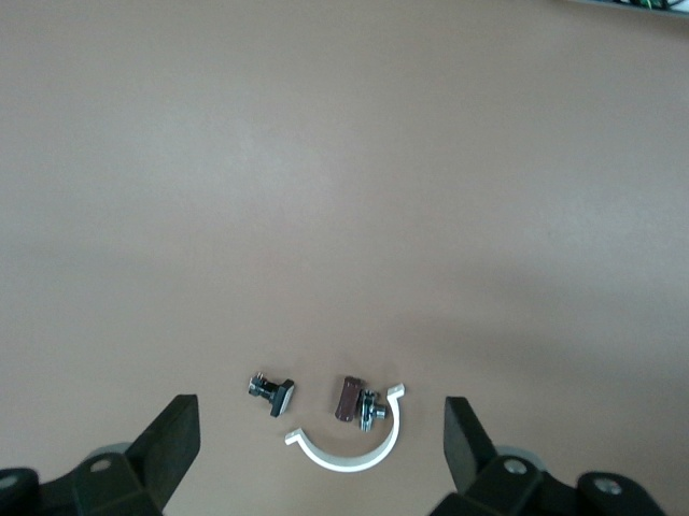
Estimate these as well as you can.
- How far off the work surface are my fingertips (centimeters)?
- I'd estimate 45.4 cm.
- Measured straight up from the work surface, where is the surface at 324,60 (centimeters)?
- It's 0.0 cm up.
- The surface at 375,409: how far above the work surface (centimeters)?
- Its height is 1.5 cm.
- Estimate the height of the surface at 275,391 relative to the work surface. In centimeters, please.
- Its height is 1.6 cm.
